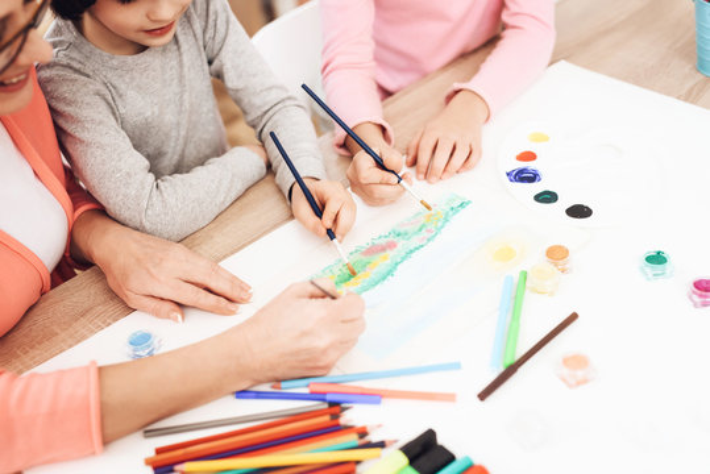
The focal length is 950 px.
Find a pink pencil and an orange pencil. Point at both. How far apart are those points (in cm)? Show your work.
Pink pencil: pixel (380, 393), depth ≈ 81.4 cm
Orange pencil: pixel (239, 441), depth ≈ 78.7 cm
Gap in the image plane ≈ 12.3 cm
Depth gap = 81.4 − 78.7 = 2.7 cm
Distance = √(gap in the image plane² + depth gap²) = √(12.3² + 2.7²) = 12.6 cm
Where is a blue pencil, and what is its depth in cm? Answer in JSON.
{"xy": [368, 375], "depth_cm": 83.2}
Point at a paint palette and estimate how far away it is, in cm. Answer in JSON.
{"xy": [581, 173], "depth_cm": 102.8}
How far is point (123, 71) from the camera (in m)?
1.07
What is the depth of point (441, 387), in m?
0.82
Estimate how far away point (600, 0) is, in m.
1.36
